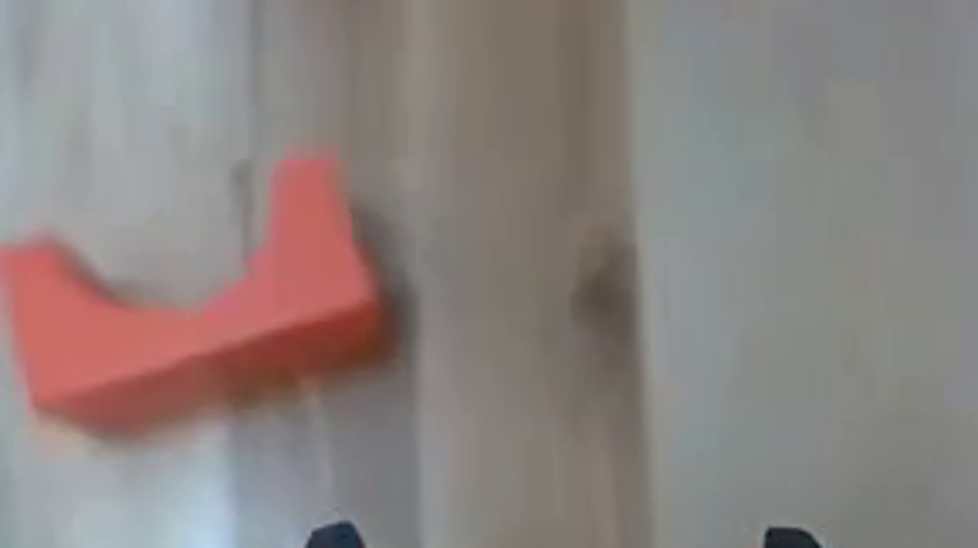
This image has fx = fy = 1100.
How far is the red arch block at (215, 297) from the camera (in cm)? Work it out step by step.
Actual size ≈ 6.1 cm
Endpoints: (14, 358), (367, 251)
Apparent size = √((367 − 14)² + (358 − 251)²) = 369 px
Depth = focal length × actual size ÷ apparent size = 1100 × 6.1 ÷ 369 = 18.2 cm
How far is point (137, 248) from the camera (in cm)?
21.5
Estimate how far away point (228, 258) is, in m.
0.214
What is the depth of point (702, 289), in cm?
21.3
